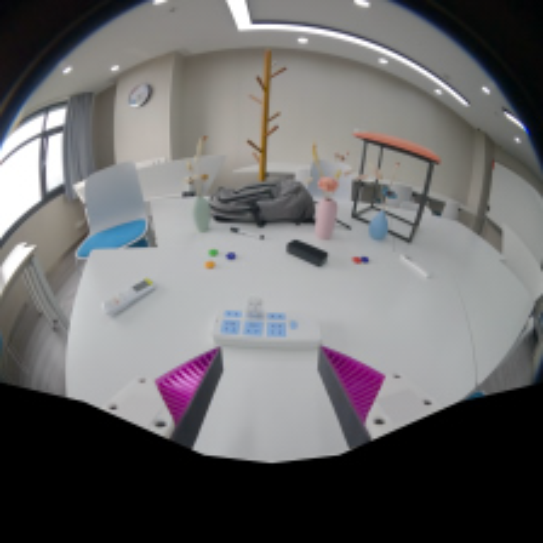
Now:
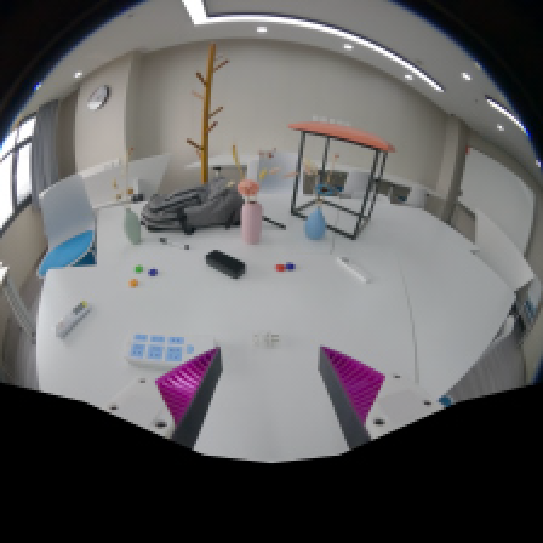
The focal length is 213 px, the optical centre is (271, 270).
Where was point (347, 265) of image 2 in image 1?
[411, 262]
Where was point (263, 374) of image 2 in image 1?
[362, 349]
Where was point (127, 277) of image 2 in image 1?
[200, 259]
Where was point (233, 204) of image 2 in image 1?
[305, 202]
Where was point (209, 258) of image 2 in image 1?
[291, 246]
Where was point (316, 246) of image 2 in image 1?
[380, 245]
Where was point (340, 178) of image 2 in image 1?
[380, 191]
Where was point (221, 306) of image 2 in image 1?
[311, 289]
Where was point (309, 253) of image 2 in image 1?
[376, 250]
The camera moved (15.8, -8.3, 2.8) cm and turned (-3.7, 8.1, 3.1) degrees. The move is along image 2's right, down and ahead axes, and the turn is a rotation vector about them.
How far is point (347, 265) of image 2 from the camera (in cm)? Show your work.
Same point in image 1: (411, 262)
Lens distortion: too large to triangulate
Estimated depth ~ 71.5 cm
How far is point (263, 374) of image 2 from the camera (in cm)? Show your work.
Same point in image 1: (362, 349)
Lens distortion: too large to triangulate
Estimated depth ~ 40.1 cm
